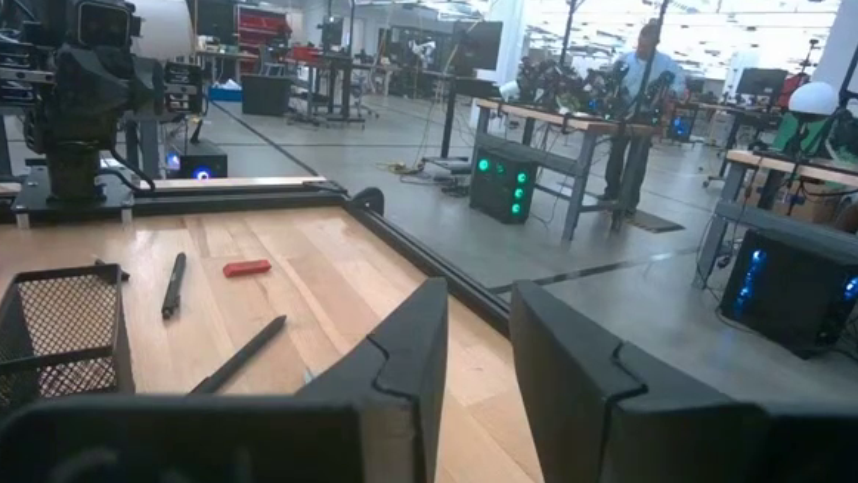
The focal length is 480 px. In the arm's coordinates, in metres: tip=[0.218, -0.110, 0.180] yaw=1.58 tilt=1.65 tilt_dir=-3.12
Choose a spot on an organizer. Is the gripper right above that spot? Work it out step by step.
Organizer: at (52, 330)
Spot straight below the gripper: below the image
Gap right in the image ~ -0.244 m
Gap up in the image ~ 0.176 m
Image right, in the arm's axes = (cos(yaw), sin(yaw)) = (cos(1.58), sin(1.58)) = (-0.009, 1.000)
Image up, in the arm's axes = (-sin(yaw), cos(yaw)) = (-1.000, -0.009)
Move = gap right * image right + gap up * image up = -0.244 * (-0.009, 1.000) + 0.176 * (-1.000, -0.009) = (-0.174, -0.246) m
New position = tip + move = (0.218, -0.110) + (-0.174, -0.246) = (0.044, -0.356) m
Length of the move = sqrt((-0.174)**2 + (-0.246)**2) = 0.301 m
Lined up (within 0.02 m)? 0.301 >= 0.02, so no
